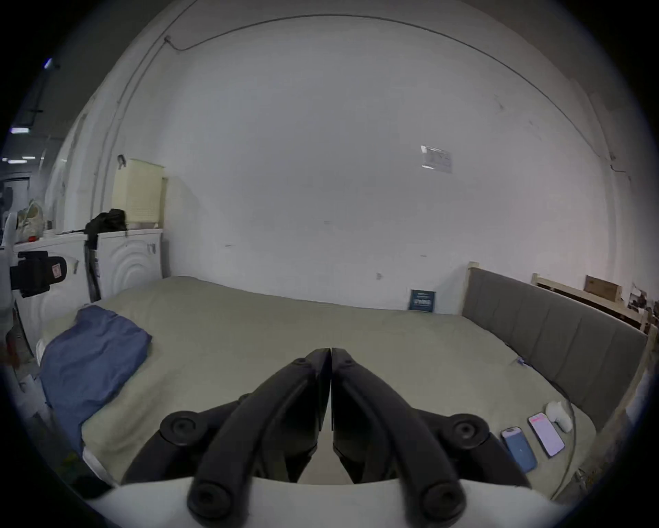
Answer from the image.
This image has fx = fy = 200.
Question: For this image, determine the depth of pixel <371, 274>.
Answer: That's 114.4 cm.

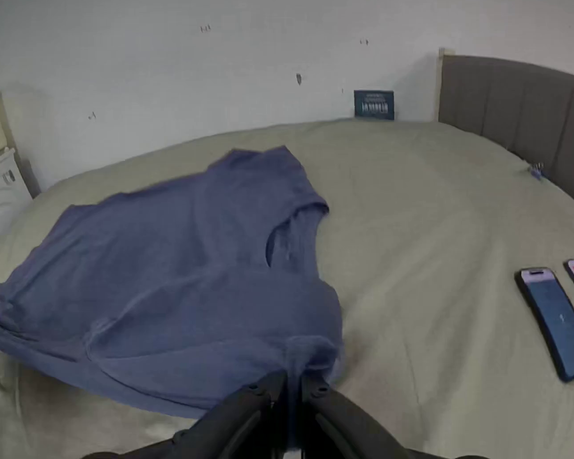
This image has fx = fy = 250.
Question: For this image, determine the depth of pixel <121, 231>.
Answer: That's 35.8 cm.

